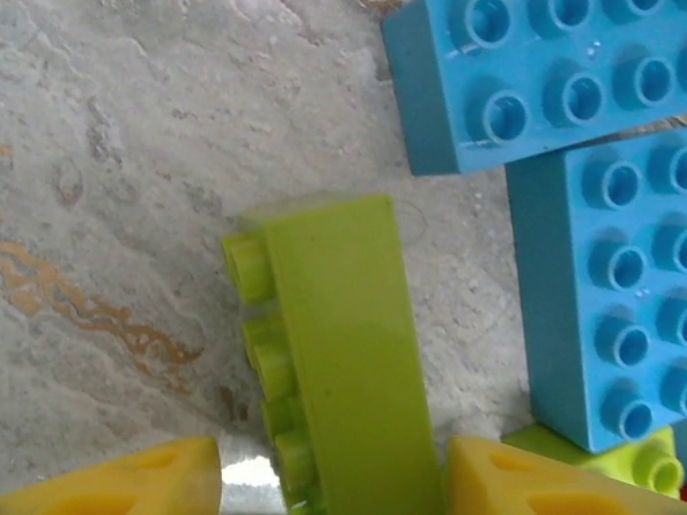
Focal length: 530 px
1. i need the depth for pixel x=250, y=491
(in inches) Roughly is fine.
It's roughly 4 in from the lens.
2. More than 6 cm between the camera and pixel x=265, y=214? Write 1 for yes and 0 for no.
1
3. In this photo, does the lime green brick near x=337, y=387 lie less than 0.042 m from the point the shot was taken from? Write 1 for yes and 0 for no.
0
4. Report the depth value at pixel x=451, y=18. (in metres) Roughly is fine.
Depth: 0.09 m.
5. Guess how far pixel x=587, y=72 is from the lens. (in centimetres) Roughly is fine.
Pixel x=587, y=72 sits about 10 cm away.
